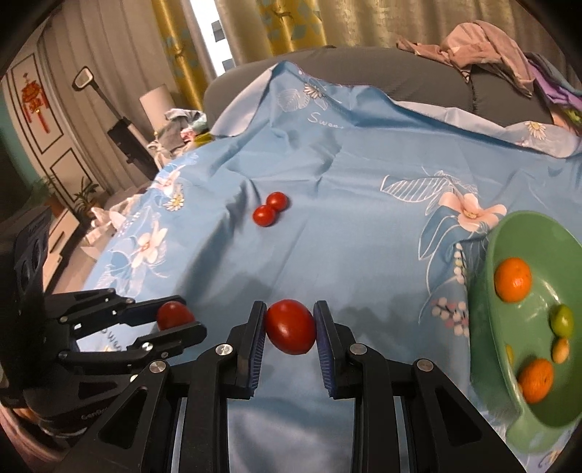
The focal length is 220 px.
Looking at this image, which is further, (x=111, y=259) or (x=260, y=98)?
(x=260, y=98)

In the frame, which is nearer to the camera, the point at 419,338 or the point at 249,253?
the point at 419,338

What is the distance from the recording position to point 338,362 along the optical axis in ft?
0.241

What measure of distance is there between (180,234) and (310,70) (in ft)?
1.521

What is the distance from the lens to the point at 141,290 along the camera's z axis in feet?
0.872

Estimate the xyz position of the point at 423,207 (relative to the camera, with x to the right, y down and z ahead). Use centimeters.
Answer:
(16.4, -5.2, 23.7)

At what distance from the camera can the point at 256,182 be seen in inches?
12.66

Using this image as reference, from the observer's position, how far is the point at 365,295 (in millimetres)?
202

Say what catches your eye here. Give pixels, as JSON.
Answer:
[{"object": "green bowl", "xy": [488, 313]}]

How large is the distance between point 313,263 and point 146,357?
0.184 meters

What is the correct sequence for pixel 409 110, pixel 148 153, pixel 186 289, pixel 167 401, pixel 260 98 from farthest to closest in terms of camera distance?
pixel 148 153 > pixel 260 98 > pixel 409 110 > pixel 186 289 > pixel 167 401

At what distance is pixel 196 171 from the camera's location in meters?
0.418

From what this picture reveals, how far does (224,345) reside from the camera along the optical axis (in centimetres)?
8.0

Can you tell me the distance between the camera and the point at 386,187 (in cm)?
25.5

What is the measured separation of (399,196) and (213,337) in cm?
26.9

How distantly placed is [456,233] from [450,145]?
0.287 metres

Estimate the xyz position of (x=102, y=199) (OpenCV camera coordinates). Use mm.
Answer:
(-1940, -516, 1680)

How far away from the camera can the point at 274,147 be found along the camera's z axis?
434 millimetres
